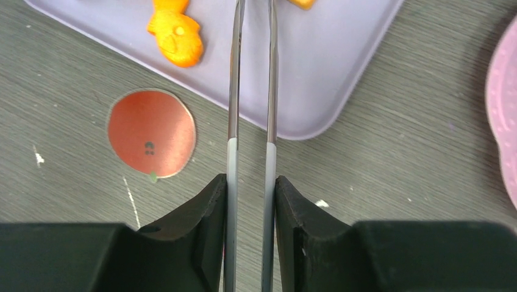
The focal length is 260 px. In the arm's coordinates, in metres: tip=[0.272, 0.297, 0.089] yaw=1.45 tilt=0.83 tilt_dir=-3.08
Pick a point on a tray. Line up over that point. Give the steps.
Tray: at (331, 34)
Spot straight below the gripper: (268, 164)
Offset right in the picture ≈ 0.049 m
Offset up in the picture ≈ 0.102 m
Picture right, in the arm's axes = (cos(yaw), sin(yaw)) = (cos(1.45), sin(1.45)) = (0.121, 0.993)
Picture up, in the arm's axes = (-sin(yaw), cos(yaw)) = (-0.993, 0.121)
Move = offset right × picture right + offset up × picture up = 0.049 × (0.121, 0.993) + 0.102 × (-0.993, 0.121) = (-0.095, 0.061) m
New position = tip + move = (0.272, 0.297) + (-0.095, 0.061) = (0.177, 0.358) m
Distance to move = √((-0.095)² + 0.061²) = 0.113 m
Lined up to begin with (within 0.02 m)? 0.113 ≥ 0.02, so no
